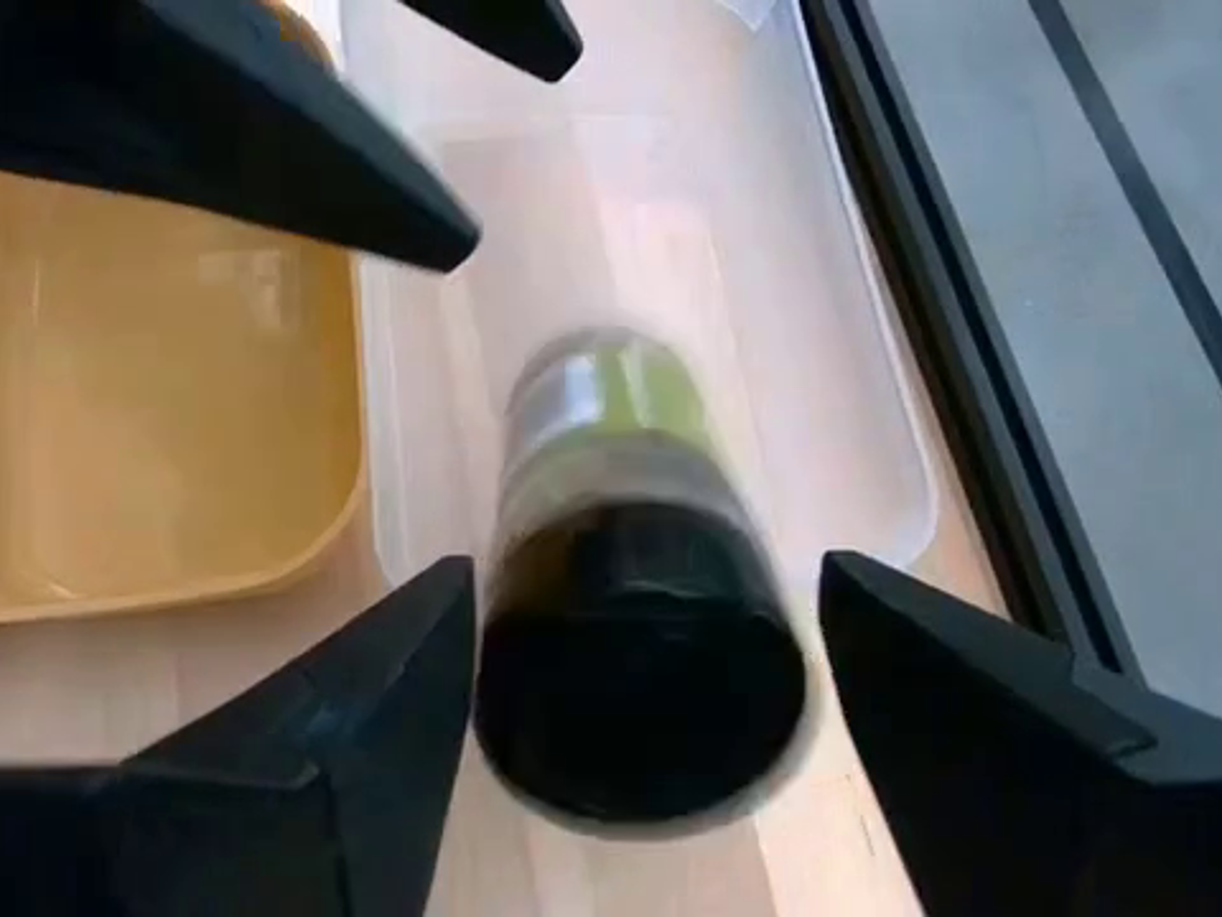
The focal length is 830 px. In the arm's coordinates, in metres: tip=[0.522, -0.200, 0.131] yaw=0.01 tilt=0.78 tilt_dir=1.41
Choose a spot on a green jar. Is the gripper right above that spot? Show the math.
Green jar: pixel (637, 592)
Going straight down, the gripper lands at: (645, 599)
Offset right in the image ≈ -0.004 m
Offset up in the image ≈ -0.001 m
Image right, in the arm's axes = (cos(yaw), sin(yaw)) = (cos(0.01), sin(0.01)) = (1.000, 0.010)
Image up, in the arm's axes = (-sin(yaw), cos(yaw)) = (-0.010, 1.000)
Move = offset right × image right + offset up × image up = -0.004 × (1.000, 0.010) + (-0.001) × (-0.010, 1.000) = (-0.004, -0.001) m
Goal = tip + move = (0.522, -0.200) + (-0.004, -0.001) = (0.518, -0.201) m
Distance to move = √((-0.004)² + (-0.001)²) = 0.004 m
Lined up (within 0.02 m)? 0.004 < 0.02, so yes
